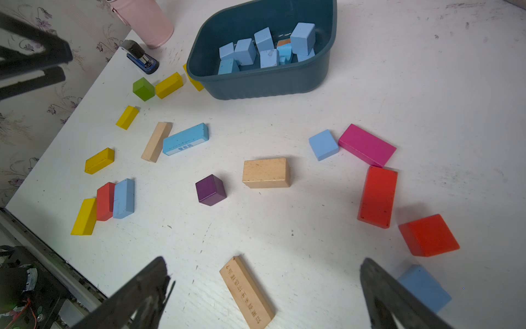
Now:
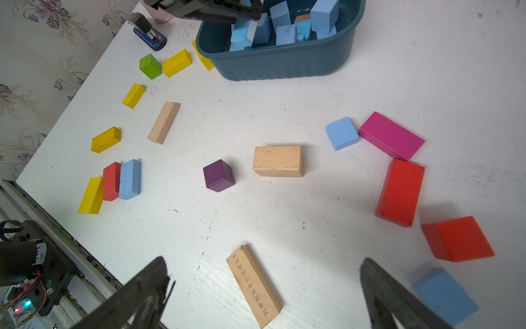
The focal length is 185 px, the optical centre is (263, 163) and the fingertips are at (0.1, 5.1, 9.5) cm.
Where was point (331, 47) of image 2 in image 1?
[309, 68]
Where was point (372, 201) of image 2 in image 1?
[353, 206]
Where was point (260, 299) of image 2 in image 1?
[253, 308]
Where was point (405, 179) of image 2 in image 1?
[381, 184]
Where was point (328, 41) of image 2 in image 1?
[307, 63]
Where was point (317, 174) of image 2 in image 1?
[303, 183]
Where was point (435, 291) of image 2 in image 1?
[413, 286]
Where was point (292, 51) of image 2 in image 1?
[275, 73]
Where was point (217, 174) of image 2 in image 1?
[209, 189]
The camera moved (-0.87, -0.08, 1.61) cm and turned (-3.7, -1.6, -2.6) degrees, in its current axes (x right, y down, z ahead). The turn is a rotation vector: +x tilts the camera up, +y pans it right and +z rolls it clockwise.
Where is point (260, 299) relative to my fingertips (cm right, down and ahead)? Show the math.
Match in image 1: (253, 308)
Lens distortion: small, but non-square pixels can throw off triangulation
Depth: about 19.6 cm
Right of the camera: about -0.3 cm
Down from the camera: about 13.5 cm
From the fingertips = (right, down, depth) - fingertips = (-0.3, 13.5, 19.6) - (0.1, 5.1, 9.5) = (-0.4, 8.4, 10.1) cm
Between the fingers? no
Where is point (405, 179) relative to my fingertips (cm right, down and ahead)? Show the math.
Match in image 1: (381, 184)
Lens distortion: small
Without the rotation = (381, 184) rotated by (3.7, 1.6, 2.6) degrees = (387, 178)
Parallax in x = 387 - 405 = -18 px
Pixels from centre = 387 - 263 = 124 px
Depth = (focal length * move right - pixels from centre * move ahead) / parallax = (185 * (-0.87) - 124 * 1.61) / (-18) = (-160.95 - 199.64) / (-18) = -360.59 / (-18) = 20.0 cm
Right of the camera = (x - centre x) * depth / focal length = (405 - 263) * 20.0 / 185 = 15.4 cm
Down from the camera = (y - centre y) * depth / focal length = (179 - 163) * 20.0 / 185 = 1.7 cm
From the fingertips = (right, down, depth) - fingertips = (15.4, 1.7, 20.0) - (0.1, 5.1, 9.5) = (15.3, -3.4, 10.5) cm
Between the fingers? no
